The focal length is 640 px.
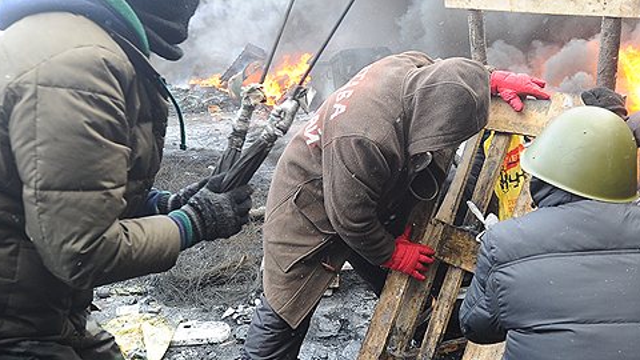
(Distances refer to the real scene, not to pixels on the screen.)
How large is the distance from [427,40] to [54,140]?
12.6 metres

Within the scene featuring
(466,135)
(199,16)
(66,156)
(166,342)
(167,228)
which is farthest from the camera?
(199,16)

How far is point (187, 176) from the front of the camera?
8068 mm

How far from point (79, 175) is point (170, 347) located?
2.91 metres

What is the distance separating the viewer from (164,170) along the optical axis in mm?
8201

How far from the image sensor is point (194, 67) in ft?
58.0

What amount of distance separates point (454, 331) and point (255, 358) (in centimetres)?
119

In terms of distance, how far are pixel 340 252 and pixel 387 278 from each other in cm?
36

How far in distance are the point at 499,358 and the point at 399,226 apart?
2.74 ft

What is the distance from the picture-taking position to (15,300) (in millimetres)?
1945

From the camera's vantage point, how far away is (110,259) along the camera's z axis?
74.3 inches

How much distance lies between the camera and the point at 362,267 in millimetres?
3406

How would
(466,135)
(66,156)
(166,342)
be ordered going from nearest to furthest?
(66,156)
(466,135)
(166,342)

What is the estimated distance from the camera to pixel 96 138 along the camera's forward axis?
1.79 m

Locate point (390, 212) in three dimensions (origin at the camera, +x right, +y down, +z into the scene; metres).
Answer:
(0.36, 0.17, 3.24)

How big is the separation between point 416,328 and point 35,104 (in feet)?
7.80

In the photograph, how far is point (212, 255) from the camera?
18.8 feet

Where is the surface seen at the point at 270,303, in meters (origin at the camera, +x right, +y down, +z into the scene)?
(-0.23, 0.58, 3.04)

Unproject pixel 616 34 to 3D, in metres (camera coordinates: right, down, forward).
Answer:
(1.79, -0.88, 3.79)

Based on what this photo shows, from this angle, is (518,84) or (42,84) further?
(518,84)

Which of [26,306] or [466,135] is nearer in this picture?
[26,306]

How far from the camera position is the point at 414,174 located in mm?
3036

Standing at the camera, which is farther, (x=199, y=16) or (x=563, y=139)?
(x=199, y=16)
